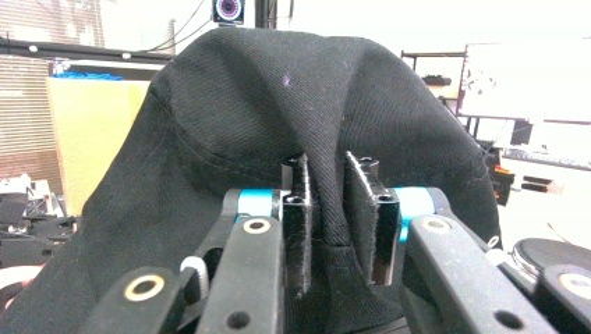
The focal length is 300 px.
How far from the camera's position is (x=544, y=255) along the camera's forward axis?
38.51 inches

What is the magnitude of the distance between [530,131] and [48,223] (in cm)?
191.6

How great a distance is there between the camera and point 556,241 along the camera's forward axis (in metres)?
1.074

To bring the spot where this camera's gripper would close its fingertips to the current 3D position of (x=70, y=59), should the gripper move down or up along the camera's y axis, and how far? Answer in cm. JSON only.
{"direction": "up", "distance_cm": 34.9}

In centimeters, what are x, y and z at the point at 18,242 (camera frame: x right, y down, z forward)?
(-29.7, 8.2, 32.4)

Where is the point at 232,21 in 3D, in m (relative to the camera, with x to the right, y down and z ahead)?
(-0.243, -0.562, 1.167)

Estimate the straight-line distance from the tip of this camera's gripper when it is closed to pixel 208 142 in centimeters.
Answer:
5.7

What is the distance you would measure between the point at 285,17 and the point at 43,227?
123.7 cm

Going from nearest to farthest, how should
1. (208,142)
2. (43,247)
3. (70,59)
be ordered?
1. (208,142)
2. (43,247)
3. (70,59)

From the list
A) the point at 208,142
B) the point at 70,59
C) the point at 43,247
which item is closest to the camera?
the point at 208,142

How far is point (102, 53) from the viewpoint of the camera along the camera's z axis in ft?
3.312

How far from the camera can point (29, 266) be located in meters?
0.327

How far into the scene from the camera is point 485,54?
1472 mm

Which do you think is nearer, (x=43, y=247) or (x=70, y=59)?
(x=43, y=247)

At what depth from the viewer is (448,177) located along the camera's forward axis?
146 millimetres

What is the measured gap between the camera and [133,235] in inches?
5.49

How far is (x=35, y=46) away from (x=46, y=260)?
86.9 centimetres

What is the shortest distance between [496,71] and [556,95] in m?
0.263

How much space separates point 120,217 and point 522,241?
4.276ft

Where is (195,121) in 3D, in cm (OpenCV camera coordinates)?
(-4.6, -2.1, 14.0)

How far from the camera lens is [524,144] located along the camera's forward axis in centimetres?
155.1

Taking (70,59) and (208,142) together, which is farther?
(70,59)

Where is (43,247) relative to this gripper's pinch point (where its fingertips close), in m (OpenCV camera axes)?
(-0.287, 0.083, 0.221)

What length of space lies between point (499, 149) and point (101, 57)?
5.543ft

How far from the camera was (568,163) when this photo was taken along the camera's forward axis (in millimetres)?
1192
